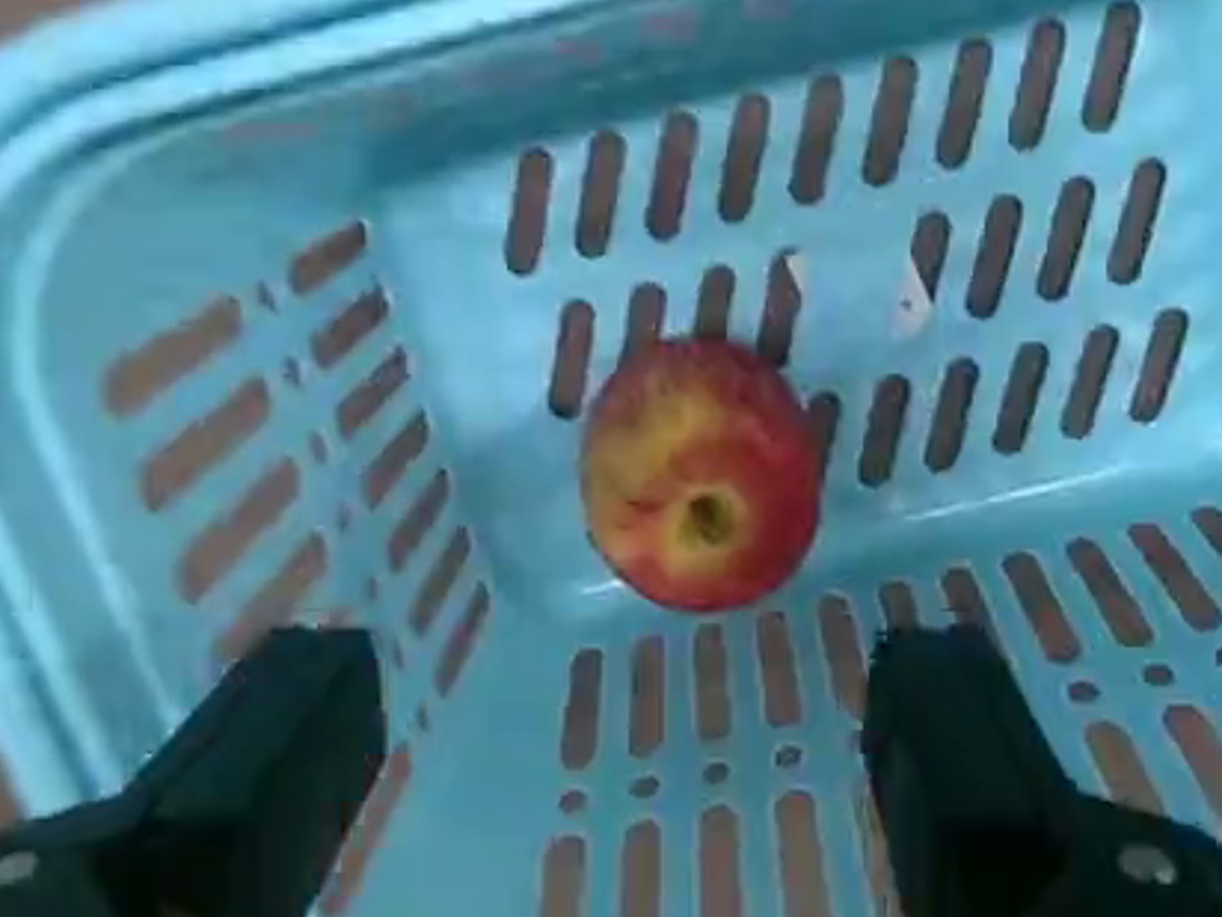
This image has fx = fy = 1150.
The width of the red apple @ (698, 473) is 2.5 in.
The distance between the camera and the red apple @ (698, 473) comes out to 11.7 in.
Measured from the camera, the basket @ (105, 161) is 6.8 in away.
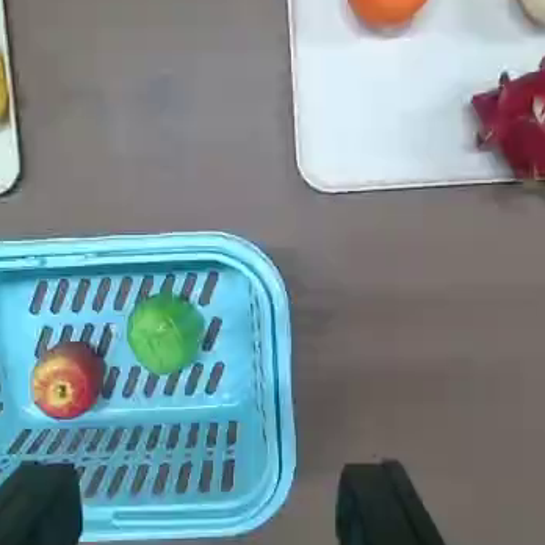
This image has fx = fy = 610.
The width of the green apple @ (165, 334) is 3.0 in.
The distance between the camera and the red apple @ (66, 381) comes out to 22.5 in.
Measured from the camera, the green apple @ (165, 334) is 21.9 in away.
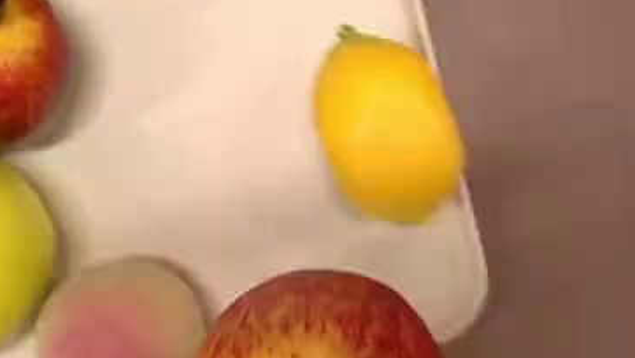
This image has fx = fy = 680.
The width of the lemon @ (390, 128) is 2.2 in.
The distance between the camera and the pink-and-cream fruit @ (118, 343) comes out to 11.4 in.
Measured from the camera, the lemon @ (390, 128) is 11.0 in away.
